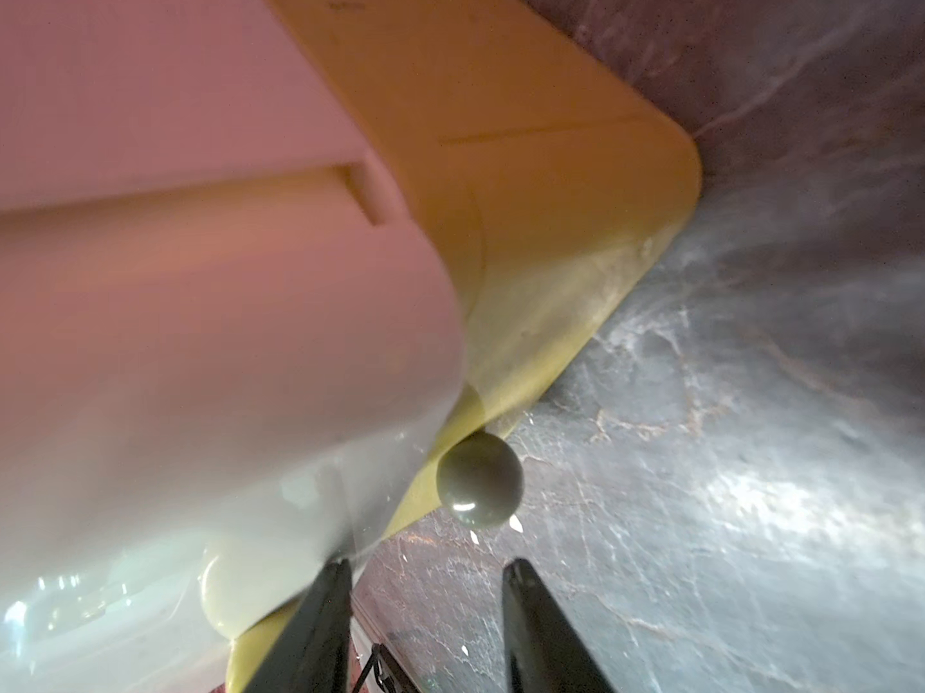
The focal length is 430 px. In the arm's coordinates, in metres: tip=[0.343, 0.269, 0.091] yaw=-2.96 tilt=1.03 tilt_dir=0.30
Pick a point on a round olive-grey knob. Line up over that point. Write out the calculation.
Round olive-grey knob: pixel (480, 465)
Spot straight below the gripper: (643, 448)
Gap right in the picture ≈ -0.026 m
Gap up in the picture ≈ -0.008 m
Picture right, in the arm's axes = (cos(yaw), sin(yaw)) = (cos(-2.96), sin(-2.96)) = (-0.984, -0.181)
Picture up, in the arm's axes = (-sin(yaw), cos(yaw)) = (0.181, -0.984)
Move = gap right × picture right + gap up × picture up = -0.026 × (-0.984, -0.181) + (-0.008) × (0.181, -0.984) = (0.024, 0.013) m
Goal = tip + move = (0.343, 0.269) + (0.024, 0.013) = (0.367, 0.282) m
Length of the move = √(0.024² + 0.013²) = 0.027 m
Lined up before the move (within 0.02 m)? 0.027 ≥ 0.02, so no
